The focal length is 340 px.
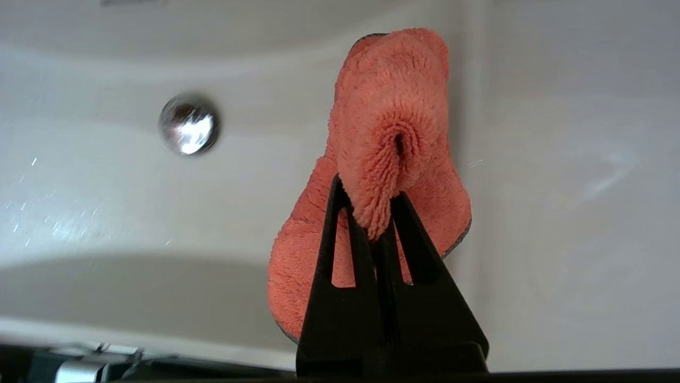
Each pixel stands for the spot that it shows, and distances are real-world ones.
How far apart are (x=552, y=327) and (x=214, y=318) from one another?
1.096ft

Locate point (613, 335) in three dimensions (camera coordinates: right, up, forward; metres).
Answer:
(0.214, -0.112, 0.266)

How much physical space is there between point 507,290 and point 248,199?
27.8 centimetres

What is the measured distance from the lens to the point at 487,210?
0.916 feet

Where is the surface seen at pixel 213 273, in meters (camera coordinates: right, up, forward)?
(-0.152, -0.094, 0.406)

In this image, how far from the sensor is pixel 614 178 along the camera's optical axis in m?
0.256

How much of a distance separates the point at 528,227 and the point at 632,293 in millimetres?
90

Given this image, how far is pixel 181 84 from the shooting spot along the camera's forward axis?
398mm

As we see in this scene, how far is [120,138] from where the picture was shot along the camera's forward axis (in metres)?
0.424

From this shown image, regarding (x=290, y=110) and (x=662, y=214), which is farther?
(x=290, y=110)

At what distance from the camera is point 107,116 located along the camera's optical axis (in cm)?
42.3

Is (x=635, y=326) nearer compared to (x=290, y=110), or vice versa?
(x=635, y=326)

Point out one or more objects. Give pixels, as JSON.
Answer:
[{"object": "towel", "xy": [393, 138]}]

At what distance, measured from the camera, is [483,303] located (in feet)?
0.939

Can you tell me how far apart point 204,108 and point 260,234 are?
0.525 ft

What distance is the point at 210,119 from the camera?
1.298 feet

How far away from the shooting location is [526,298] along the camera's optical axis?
0.279 metres
